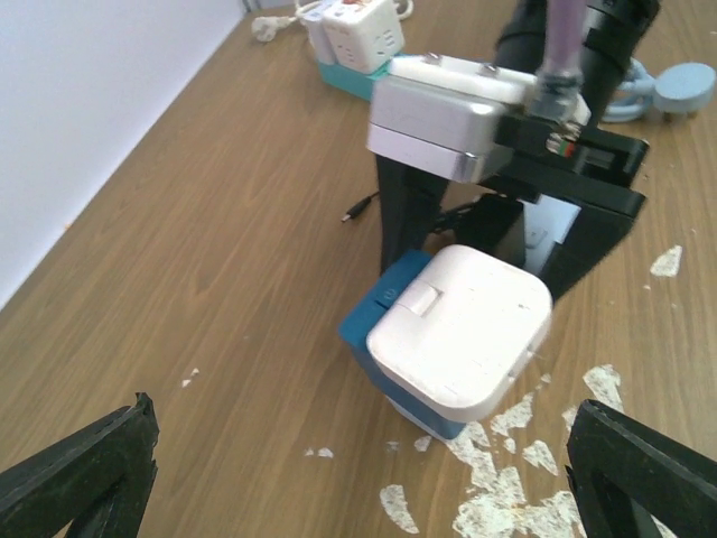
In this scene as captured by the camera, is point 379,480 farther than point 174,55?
No

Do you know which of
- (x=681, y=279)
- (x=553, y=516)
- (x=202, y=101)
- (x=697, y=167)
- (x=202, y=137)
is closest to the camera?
(x=553, y=516)

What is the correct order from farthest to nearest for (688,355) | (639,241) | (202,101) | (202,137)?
(202,101) → (202,137) → (639,241) → (688,355)

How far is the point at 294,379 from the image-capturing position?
296 mm

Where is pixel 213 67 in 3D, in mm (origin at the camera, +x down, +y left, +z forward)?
(-305, 213, 648)

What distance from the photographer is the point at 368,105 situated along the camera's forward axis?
0.472 metres

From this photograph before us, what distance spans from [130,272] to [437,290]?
0.357 meters

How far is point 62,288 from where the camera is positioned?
1.398ft

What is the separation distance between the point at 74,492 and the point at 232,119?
0.529 meters

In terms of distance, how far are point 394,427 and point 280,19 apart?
0.620 metres

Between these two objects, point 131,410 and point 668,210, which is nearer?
point 131,410

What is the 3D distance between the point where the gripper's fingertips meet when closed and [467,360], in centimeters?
4.7

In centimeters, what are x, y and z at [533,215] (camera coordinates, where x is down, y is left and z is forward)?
(-3.1, -9.6, 23.7)

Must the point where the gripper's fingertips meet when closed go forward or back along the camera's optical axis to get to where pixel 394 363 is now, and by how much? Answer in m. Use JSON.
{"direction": "forward", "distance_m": 0.042}

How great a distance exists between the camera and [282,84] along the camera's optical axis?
0.555 meters

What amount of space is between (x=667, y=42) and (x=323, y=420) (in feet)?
1.479

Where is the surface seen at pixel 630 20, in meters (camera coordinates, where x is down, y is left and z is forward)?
(-0.105, -0.114, 0.181)

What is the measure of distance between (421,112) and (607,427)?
0.097m

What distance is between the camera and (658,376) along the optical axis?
236 mm

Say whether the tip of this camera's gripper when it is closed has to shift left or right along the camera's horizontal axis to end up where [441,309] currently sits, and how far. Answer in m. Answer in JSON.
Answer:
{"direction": "right", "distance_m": 0.027}

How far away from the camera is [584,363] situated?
250mm

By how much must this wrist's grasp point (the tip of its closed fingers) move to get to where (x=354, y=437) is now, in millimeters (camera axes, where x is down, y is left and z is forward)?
(63, 2, 166)

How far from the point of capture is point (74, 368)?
0.357 m

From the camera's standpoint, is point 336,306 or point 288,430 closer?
point 288,430

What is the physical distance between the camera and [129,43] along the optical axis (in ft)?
1.899

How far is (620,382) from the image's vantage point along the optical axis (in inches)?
9.41

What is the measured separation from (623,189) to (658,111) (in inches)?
10.24
